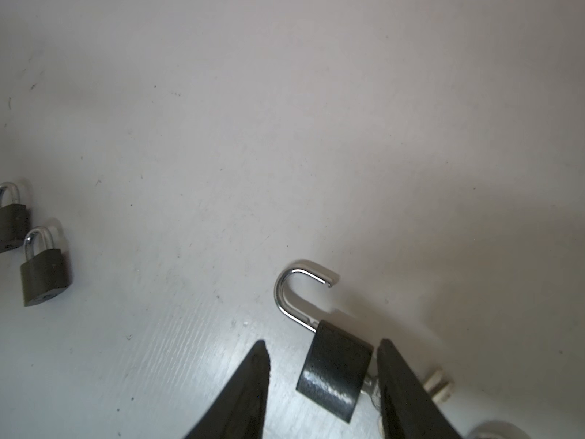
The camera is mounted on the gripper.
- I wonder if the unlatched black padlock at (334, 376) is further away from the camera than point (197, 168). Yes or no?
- no
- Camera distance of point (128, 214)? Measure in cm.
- 19.0 centimetres
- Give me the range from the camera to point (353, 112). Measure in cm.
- 13.5 centimetres
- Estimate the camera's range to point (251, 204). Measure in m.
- 0.153 metres
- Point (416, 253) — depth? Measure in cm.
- 11.6 centimetres
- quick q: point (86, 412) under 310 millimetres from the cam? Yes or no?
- yes
